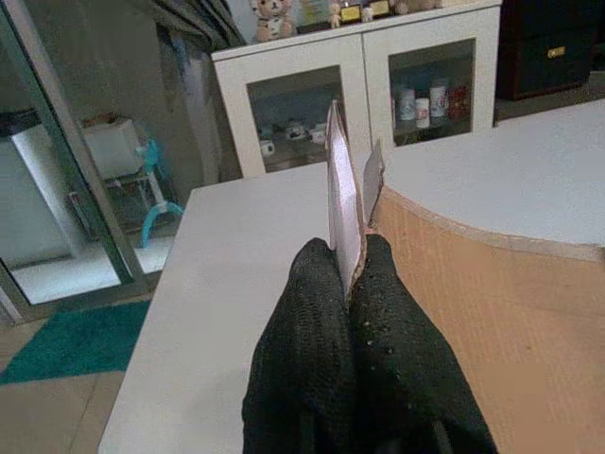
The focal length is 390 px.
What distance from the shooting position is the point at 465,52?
1009mm

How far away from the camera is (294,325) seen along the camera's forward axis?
6.3 centimetres

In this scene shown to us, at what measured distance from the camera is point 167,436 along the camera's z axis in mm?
242

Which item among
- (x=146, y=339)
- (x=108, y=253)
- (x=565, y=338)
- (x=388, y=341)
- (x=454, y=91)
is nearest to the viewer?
(x=388, y=341)

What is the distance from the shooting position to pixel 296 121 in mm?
1032

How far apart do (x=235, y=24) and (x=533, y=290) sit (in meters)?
1.220

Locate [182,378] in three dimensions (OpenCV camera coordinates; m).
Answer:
(-0.088, 0.112, 0.282)

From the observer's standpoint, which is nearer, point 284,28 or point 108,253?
point 284,28

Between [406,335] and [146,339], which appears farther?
[146,339]

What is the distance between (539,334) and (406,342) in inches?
6.95

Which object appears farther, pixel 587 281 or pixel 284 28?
pixel 284 28

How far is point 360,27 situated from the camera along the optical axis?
3.096ft

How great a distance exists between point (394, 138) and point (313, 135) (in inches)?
9.23

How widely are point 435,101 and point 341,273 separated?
114.6 centimetres

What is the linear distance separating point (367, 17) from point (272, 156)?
20.19 inches

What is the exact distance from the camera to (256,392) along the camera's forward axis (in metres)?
0.062

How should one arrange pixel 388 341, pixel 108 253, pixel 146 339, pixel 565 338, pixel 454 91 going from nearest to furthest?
pixel 388 341
pixel 565 338
pixel 146 339
pixel 454 91
pixel 108 253

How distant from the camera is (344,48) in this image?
949 mm

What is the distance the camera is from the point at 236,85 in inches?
37.24

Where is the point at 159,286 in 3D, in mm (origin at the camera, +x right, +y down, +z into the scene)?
(-149, 63, 399)

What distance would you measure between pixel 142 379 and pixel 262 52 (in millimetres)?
830

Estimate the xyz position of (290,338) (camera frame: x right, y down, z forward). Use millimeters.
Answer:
(-2, 18, 62)

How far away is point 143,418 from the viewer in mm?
257
